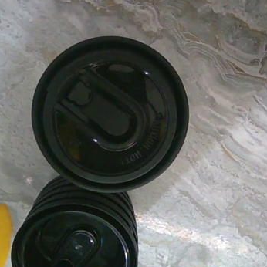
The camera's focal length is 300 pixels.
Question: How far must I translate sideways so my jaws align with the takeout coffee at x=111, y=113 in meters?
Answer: left by 0.016

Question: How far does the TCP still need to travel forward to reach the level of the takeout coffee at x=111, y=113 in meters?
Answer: 0.073

